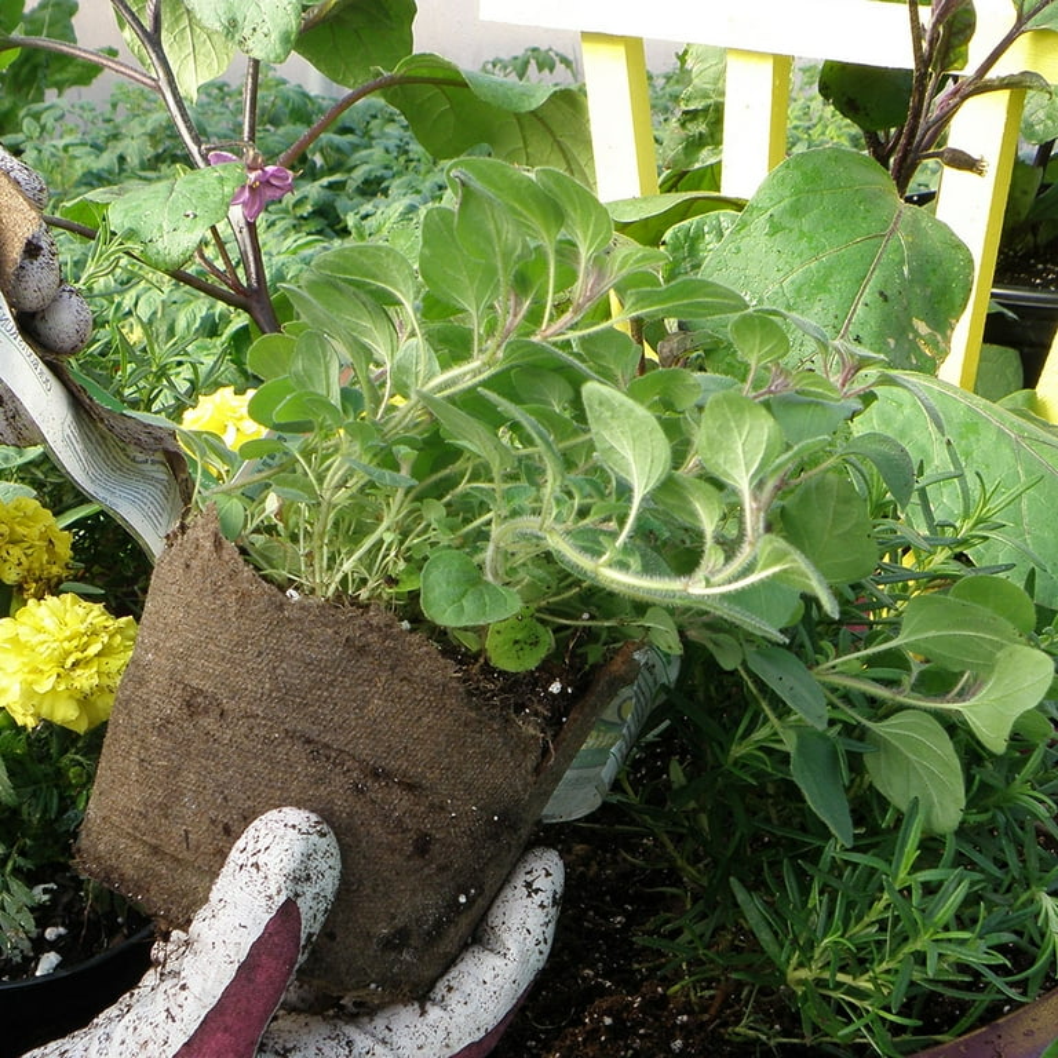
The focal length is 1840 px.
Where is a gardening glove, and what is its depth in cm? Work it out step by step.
Location: (270, 949)
Edge pixels: (26, 1057), (551, 933)
Span in the image = √((551 - 26)² + (1057 - 933)²) = 539 px
True span ≈ 12.2 cm
Depth = focal length · true span / span in the image = 1840 · 12.2 / 539 = 41.6 cm
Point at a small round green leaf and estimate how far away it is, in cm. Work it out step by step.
Location: (463, 593)
Edge pixels: (423, 576), (514, 613)
Span in the image = √((514 - 423)² + (613 - 576)²) = 98 px
True span ≈ 2.1 cm
Depth = focal length · true span / span in the image = 1840 · 2.1 / 98 = 39.4 cm
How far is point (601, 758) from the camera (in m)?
0.463
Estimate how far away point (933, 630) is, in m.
0.426
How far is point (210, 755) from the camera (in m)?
0.426
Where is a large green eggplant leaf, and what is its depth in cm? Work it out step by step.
Location: (847, 258)
Edge pixels: (748, 205), (958, 313)
Span in the image = √((958 - 748)² + (313 - 205)²) = 236 px
True span ≈ 8.3 cm
Depth = focal length · true span / span in the image = 1840 · 8.3 / 236 = 64.7 cm
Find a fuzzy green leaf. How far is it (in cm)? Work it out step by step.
Location: (627, 438)
Edge pixels: (591, 382), (655, 485)
Span in the image = √((655 - 591)² + (485 - 382)²) = 121 px
True span ≈ 2.4 cm
Depth = focal length · true span / span in the image = 1840 · 2.4 / 121 = 36.5 cm
